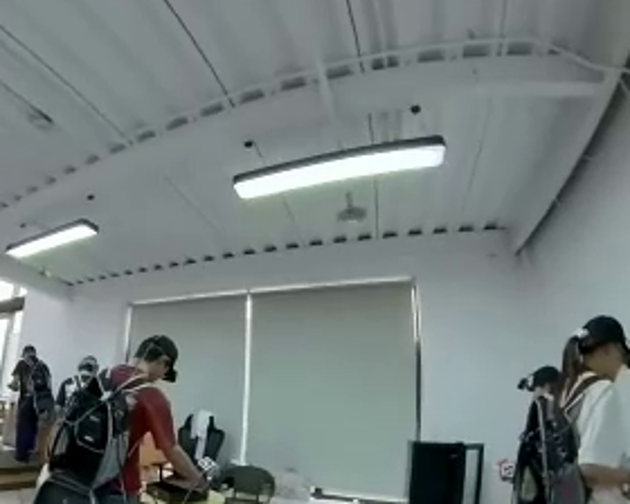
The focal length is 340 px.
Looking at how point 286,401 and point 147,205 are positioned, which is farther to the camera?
point 286,401

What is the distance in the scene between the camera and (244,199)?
2781 millimetres

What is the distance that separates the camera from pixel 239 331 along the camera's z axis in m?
3.611

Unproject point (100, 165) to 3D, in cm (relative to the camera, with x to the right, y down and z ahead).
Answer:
(-138.9, -68.1, 206.6)

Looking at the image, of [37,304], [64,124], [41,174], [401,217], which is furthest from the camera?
[37,304]

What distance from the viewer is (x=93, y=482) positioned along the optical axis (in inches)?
34.34

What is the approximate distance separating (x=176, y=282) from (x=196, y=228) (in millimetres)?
1051

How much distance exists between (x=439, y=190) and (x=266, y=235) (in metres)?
1.525

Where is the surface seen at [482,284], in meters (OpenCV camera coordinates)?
(1.549, 0.236, 3.314)

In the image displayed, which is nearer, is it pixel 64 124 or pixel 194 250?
pixel 64 124

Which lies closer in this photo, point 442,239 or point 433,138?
point 433,138

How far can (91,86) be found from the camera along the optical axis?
1.579 meters

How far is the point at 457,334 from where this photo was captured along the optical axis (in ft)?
10.461

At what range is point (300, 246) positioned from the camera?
11.868ft

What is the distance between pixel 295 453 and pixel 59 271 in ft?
12.080

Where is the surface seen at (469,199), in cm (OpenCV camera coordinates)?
(123.8, -44.5, 296.0)

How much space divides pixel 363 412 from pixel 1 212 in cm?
387.8

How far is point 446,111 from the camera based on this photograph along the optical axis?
2.121m

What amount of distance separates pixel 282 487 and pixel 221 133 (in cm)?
292.3

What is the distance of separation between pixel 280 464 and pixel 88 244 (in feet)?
10.075

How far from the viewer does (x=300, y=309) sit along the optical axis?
11.832 feet

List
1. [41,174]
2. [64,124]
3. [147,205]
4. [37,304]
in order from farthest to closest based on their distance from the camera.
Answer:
1. [37,304]
2. [147,205]
3. [41,174]
4. [64,124]

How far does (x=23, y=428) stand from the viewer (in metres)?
2.548
